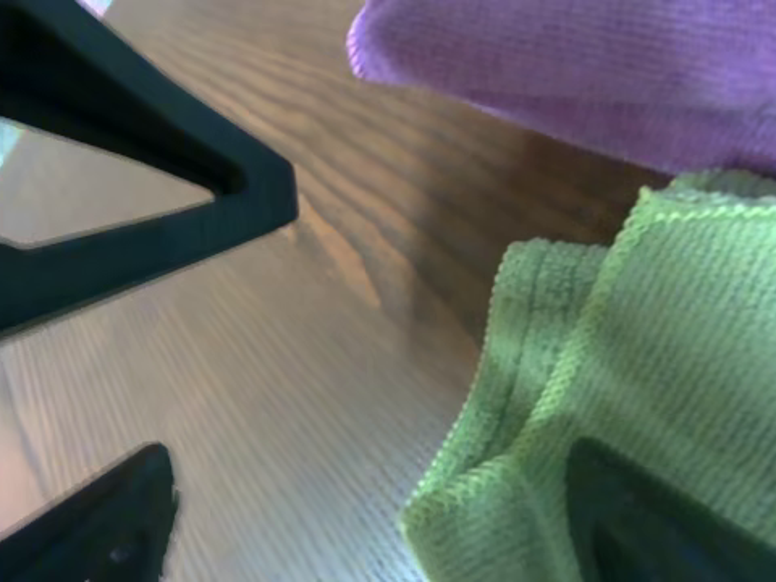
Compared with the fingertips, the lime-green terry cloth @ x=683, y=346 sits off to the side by 0.060 m right.
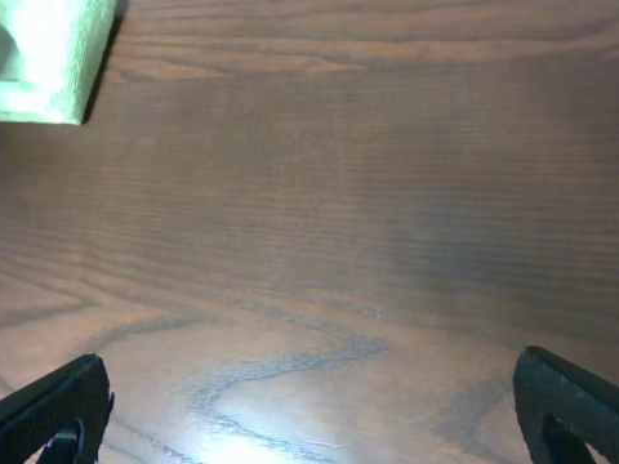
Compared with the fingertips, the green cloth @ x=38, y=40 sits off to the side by 0.218 m left.
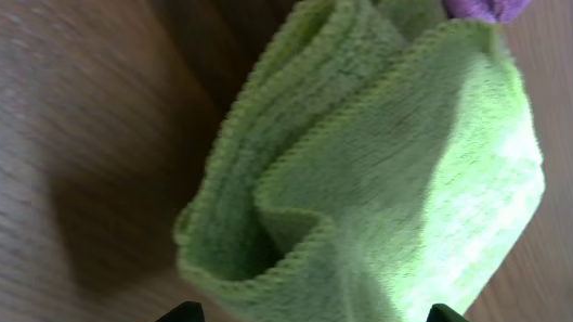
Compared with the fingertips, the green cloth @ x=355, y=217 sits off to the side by 0.015 m right.
